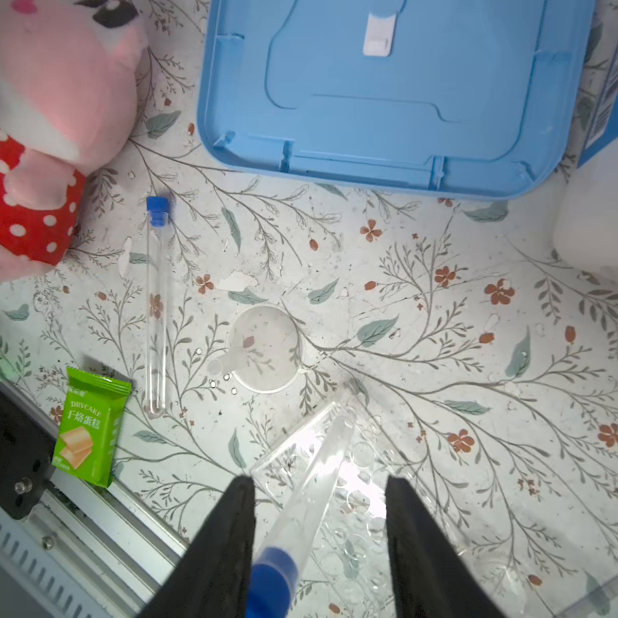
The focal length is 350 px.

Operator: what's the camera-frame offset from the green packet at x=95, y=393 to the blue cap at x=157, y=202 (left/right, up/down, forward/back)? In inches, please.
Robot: 2.1 right, 5.4 up, 0.3 back
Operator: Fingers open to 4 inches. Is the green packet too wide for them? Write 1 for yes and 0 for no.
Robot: 0
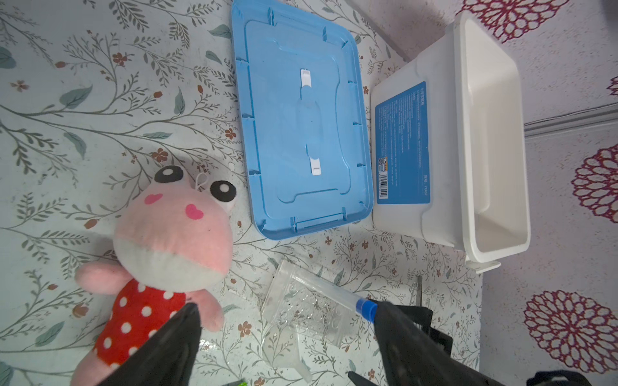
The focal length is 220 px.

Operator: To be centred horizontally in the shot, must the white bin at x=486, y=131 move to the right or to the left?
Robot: left
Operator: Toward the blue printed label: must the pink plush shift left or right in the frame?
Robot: right
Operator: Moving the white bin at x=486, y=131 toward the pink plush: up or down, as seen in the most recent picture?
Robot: down
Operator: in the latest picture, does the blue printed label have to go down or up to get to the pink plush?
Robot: down
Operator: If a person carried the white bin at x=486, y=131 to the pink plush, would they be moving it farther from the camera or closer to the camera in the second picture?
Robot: closer
